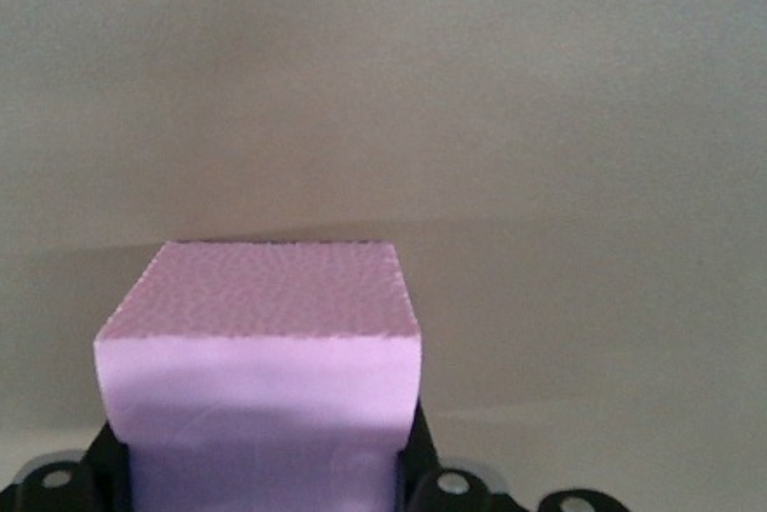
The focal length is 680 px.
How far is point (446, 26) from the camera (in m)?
0.144
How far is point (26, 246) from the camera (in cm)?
17.1
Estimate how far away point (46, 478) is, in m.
0.114
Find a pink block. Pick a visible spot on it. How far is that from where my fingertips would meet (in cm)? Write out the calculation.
Where the fingertips would meet: at (272, 440), depth ≈ 16.4 cm
Pink block: at (261, 364), depth ≈ 11.8 cm
Forward = object depth − fingertip depth = 11.8 − 16.4 = -4.6 cm
Right of the fingertips ≈ 0.1 cm
Down from the fingertips ≈ -3.1 cm
Distance = √(forward² + right² + down²) = √((-4.6)² + 0.1² + (-3.1)²) = 5.5 cm
